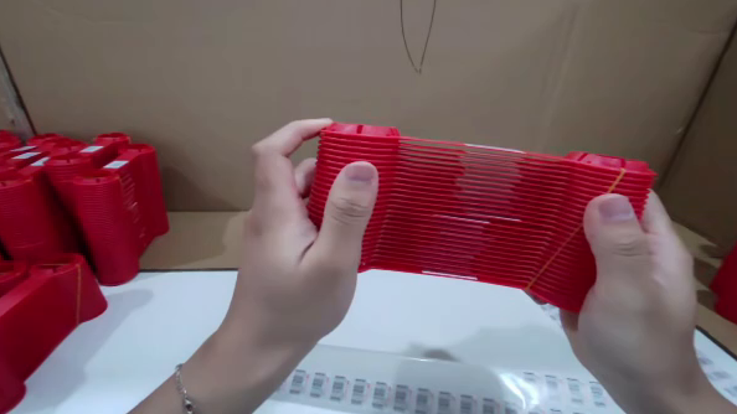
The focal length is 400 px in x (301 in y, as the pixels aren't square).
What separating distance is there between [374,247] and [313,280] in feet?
0.135

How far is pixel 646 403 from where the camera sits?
0.565 feet

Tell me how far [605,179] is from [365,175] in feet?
0.337

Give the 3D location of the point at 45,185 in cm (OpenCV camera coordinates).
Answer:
(-31.9, -3.0, 40.1)

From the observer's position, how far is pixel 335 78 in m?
0.490

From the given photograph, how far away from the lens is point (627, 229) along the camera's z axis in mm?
156

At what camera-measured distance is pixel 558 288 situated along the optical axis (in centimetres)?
18.9

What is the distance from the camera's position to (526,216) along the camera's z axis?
0.180 m

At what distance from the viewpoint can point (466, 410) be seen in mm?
318

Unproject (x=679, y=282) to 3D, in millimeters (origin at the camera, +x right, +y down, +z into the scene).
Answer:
(127, 41, 168)

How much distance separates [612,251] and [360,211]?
0.328 ft

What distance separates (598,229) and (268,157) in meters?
0.139

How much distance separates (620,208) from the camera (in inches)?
6.20

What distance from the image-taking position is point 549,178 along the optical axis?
0.564ft

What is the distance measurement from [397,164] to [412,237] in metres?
0.046

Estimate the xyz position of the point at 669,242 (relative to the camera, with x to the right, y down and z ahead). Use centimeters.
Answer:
(13.1, 2.0, 17.6)

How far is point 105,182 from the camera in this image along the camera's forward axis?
0.397m
